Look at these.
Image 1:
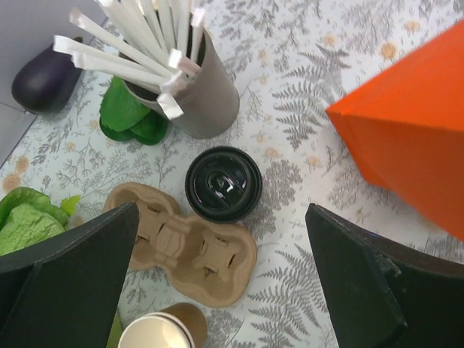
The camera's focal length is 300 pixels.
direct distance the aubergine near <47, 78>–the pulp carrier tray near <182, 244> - 345 mm.
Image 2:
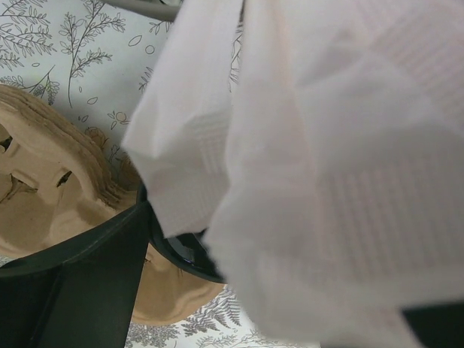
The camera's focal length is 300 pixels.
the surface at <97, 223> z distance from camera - 191 mm.
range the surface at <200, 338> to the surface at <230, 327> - 39 mm.
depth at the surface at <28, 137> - 160 mm.
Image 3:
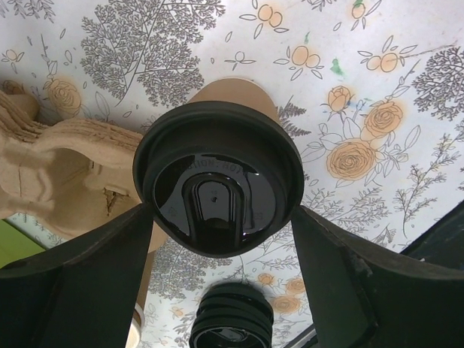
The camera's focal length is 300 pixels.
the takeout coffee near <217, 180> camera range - 137 mm.
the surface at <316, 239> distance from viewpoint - 112 mm.
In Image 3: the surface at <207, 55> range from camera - 207 mm.
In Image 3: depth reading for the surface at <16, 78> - 222 mm.
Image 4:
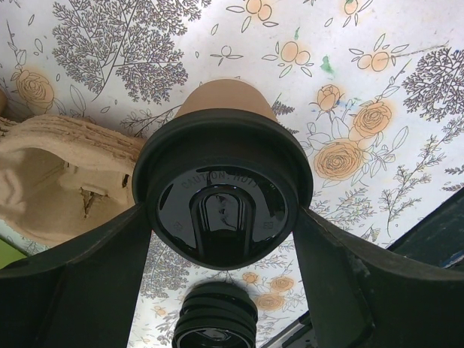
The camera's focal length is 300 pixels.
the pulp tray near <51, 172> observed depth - 208 mm.
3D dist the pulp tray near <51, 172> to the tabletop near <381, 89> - 243 mm.
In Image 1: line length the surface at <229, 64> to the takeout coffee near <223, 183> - 220 mm.
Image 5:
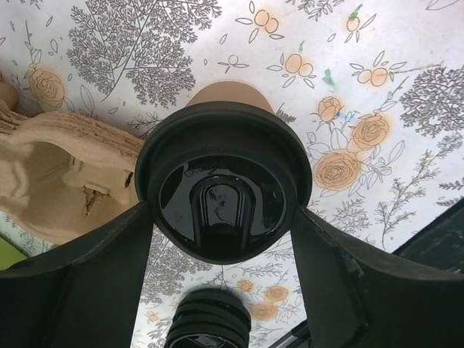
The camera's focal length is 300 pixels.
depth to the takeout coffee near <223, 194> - 137 mm.
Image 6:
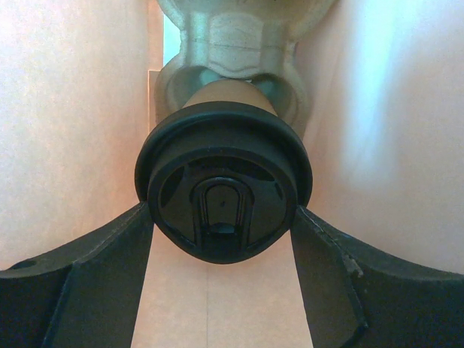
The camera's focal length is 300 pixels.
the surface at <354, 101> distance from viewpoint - 216 mm.
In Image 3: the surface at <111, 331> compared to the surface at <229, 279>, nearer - The surface at <111, 331>.
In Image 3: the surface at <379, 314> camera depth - 67 mm.
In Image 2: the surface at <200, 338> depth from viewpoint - 337 mm.
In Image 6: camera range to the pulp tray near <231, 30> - 190 mm.
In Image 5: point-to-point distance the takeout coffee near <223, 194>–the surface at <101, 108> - 144 mm.
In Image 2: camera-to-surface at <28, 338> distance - 60 mm.
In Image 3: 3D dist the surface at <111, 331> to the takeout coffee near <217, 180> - 72 mm.
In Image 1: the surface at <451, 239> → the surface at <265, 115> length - 283 mm.
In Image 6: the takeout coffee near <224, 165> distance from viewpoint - 125 mm.
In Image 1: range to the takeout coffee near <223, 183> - 328 mm.
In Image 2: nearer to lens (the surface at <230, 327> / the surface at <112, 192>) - The surface at <112, 192>.
